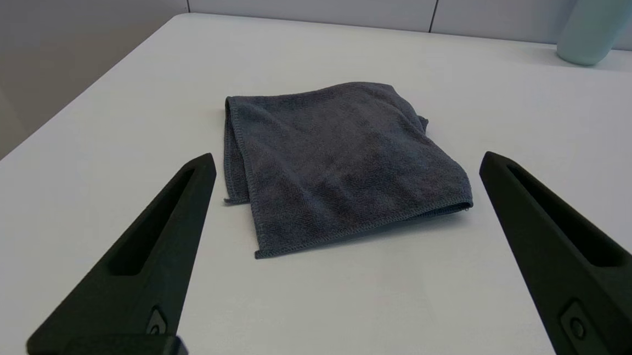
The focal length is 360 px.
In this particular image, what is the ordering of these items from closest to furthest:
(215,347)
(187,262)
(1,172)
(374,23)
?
(187,262) < (215,347) < (1,172) < (374,23)

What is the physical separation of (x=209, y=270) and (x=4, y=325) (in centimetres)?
10.9

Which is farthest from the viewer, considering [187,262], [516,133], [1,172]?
[516,133]

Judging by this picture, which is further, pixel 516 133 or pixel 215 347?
pixel 516 133

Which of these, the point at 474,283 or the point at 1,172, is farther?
the point at 1,172

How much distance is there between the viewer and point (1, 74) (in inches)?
27.94

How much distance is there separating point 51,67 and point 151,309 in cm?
82.3

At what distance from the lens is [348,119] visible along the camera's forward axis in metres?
0.34

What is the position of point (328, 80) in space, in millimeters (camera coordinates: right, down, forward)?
(16, -126, 461)

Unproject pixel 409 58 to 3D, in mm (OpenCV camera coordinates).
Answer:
(144, -183, 539)

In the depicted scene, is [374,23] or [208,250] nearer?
[208,250]

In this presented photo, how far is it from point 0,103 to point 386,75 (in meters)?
0.81

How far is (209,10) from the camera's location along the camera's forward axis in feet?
2.10

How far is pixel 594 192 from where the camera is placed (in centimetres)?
31.1

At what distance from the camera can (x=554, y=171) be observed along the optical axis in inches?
13.11

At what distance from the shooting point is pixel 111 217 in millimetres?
264

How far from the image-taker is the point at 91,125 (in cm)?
35.8

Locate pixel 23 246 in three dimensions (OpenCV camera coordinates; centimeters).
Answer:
(-19.5, 4.6, 24.0)

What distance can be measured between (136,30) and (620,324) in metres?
0.76

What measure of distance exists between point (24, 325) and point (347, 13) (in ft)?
2.01

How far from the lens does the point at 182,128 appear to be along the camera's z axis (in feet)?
1.18

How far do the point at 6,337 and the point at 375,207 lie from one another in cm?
22.8

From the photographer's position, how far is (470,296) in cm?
22.3
